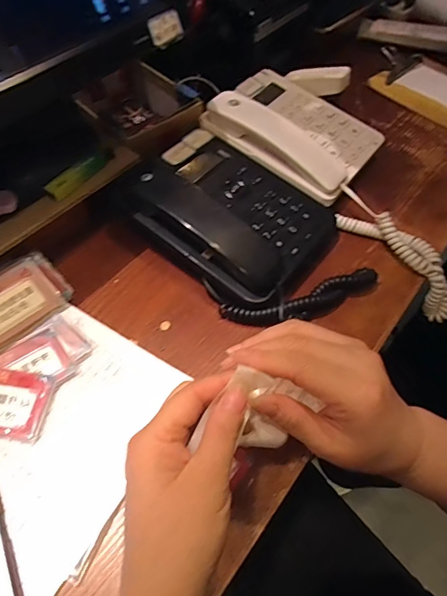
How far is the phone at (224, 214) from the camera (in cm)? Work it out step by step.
Edges: (133, 169), (296, 288)
Physical size across the line of sight ≈ 21.3 cm
Apparent size = √((296 - 133)² + (288 - 169)²) = 202 px
Focal length ≈ 420 px
Distance from the camera = focal length · physical size / apparent size = 420 · 21.3 / 202 = 44.3 cm
